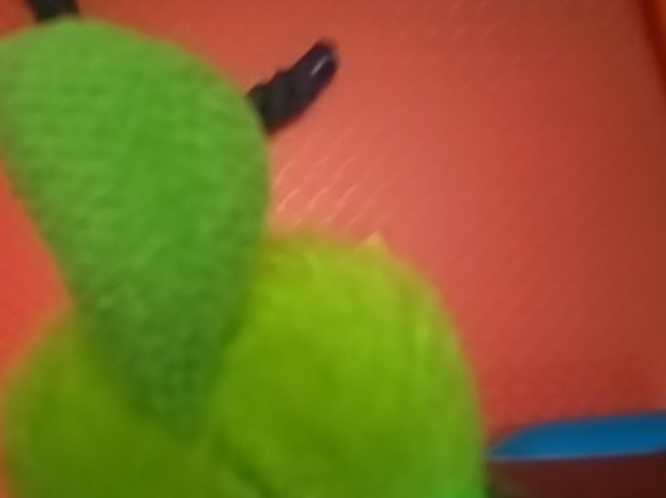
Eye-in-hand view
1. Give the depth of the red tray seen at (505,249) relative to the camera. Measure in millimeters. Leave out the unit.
263
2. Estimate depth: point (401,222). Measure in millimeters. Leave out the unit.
259
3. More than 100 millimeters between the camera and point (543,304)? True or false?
true
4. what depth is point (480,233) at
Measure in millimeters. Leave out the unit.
262
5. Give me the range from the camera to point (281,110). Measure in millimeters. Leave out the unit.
258
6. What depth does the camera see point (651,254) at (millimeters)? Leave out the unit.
271
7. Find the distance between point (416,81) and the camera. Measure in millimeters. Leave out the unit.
268
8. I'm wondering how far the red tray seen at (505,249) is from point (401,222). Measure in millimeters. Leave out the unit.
44
